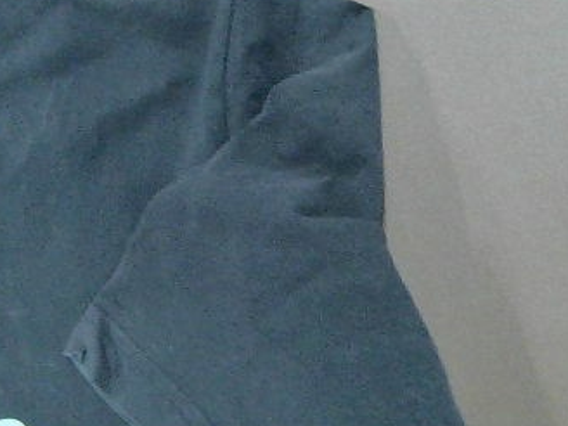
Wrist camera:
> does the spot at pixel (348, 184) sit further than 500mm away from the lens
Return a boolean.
False
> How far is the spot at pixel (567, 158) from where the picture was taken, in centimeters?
26.9cm.
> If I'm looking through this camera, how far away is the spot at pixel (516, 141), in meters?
0.275m.
